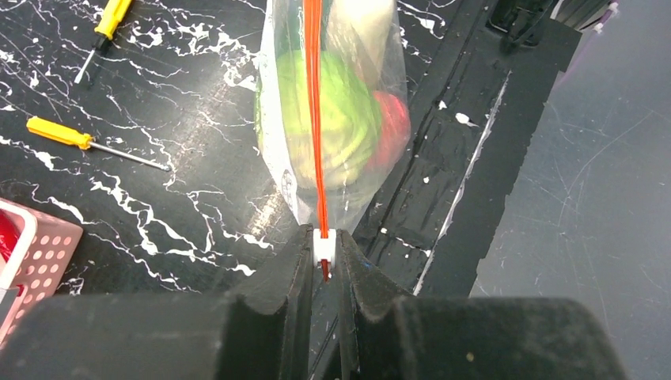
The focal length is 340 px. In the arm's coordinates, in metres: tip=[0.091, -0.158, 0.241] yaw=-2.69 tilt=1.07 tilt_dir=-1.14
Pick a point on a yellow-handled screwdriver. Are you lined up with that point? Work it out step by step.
Yellow-handled screwdriver: pixel (45, 128)
Going straight down, the gripper lands at: (323, 233)
Gap right in the picture ~ -0.305 m
Gap up in the picture ~ 0.130 m
Picture right, in the arm's axes = (cos(yaw), sin(yaw)) = (cos(-2.69), sin(-2.69)) = (-0.900, -0.436)
Picture up, in the arm's axes = (-sin(yaw), cos(yaw)) = (0.436, -0.900)
Move = gap right * picture right + gap up * picture up = -0.305 * (-0.900, -0.436) + 0.130 * (0.436, -0.900) = (0.331, 0.016) m
Goal = tip + move = (0.091, -0.158) + (0.331, 0.016) = (0.422, -0.142) m
Distance to move = sqrt(0.331**2 + 0.016**2) = 0.331 m
Lined up (within 0.02 m)? 0.331 >= 0.02, so no
